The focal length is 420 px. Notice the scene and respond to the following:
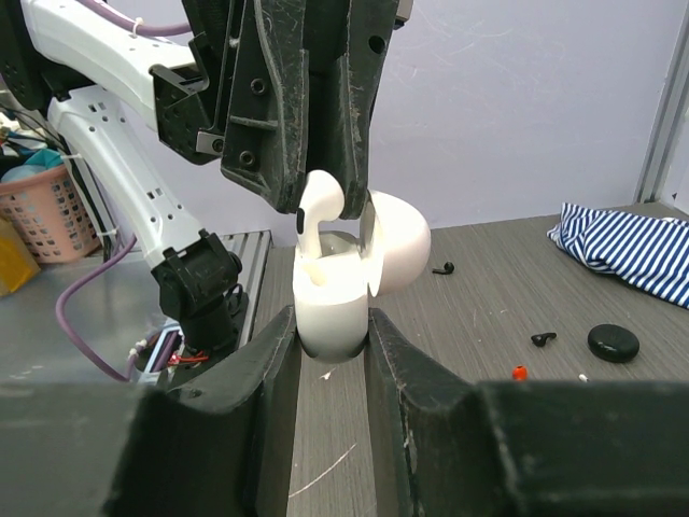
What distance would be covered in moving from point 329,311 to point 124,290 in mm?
691

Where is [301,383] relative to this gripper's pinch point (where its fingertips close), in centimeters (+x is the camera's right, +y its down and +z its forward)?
(-4.0, 12.0, 33.4)

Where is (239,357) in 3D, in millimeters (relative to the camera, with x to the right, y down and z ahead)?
(-23, 21, 96)

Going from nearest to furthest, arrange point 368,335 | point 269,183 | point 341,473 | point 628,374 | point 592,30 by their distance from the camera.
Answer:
1. point 368,335
2. point 269,183
3. point 341,473
4. point 628,374
5. point 592,30

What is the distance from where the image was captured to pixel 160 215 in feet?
1.47

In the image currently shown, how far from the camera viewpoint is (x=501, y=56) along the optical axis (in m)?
0.66

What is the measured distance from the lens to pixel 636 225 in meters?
0.64

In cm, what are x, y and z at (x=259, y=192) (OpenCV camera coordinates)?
(-3.0, -2.7, 16.3)

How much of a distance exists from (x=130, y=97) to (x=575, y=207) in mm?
665

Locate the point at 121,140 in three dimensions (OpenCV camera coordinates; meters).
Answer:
(-0.226, -0.128, 0.436)

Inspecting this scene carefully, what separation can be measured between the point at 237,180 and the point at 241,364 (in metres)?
0.11

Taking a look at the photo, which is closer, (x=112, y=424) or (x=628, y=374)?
(x=112, y=424)

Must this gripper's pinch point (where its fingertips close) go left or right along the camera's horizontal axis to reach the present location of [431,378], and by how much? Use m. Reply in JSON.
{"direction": "right", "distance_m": 0.020}

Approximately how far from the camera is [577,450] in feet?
0.10

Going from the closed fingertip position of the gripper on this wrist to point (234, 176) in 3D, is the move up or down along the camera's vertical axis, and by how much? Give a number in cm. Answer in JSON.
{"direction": "up", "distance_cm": 5.5}

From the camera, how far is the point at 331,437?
0.42m

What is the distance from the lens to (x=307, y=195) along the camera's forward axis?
0.12 metres

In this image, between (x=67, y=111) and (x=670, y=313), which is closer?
(x=67, y=111)

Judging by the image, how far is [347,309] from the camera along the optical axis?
109 millimetres

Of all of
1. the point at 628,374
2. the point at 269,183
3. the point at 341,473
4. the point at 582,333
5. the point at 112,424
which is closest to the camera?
the point at 112,424

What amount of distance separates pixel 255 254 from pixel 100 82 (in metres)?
0.42

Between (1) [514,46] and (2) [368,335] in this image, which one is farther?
(1) [514,46]

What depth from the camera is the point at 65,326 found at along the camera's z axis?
1.256 ft

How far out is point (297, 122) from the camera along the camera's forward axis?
0.13 metres

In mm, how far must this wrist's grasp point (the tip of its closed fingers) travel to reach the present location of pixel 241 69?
107

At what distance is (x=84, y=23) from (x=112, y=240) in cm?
51.6

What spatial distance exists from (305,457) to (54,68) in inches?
17.40
